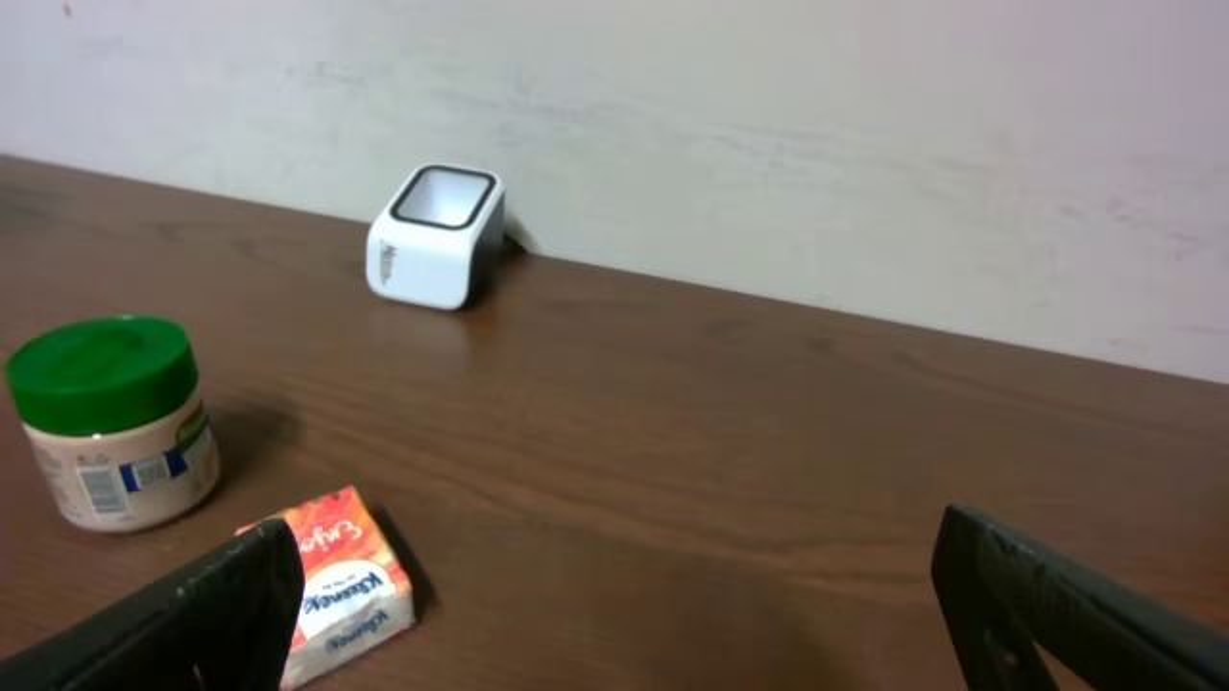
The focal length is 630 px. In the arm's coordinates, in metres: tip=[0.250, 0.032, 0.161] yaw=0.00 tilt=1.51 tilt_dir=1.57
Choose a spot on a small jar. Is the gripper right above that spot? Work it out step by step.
Small jar: pixel (104, 373)
Spot straight below the gripper: below the picture
Error right in the picture ≈ -0.205 m
Error up in the picture ≈ 0.152 m
Picture right, in the arm's axes = (cos(yaw), sin(yaw)) = (cos(0.00), sin(0.00)) = (1.000, 0.000)
Picture up, in the arm's axes = (-sin(yaw), cos(yaw)) = (0.000, 1.000)
Move = error right × picture right + error up × picture up = -0.205 × (1.000, 0.000) + 0.152 × (0.000, 1.000) = (-0.205, 0.152) m
Target = tip + move = (0.250, 0.032) + (-0.205, 0.152) = (0.045, 0.184) m
Length of the move = √((-0.205)² + 0.152²) = 0.255 m
Lined up (within 0.02 m)? 0.255 ≥ 0.02, so no
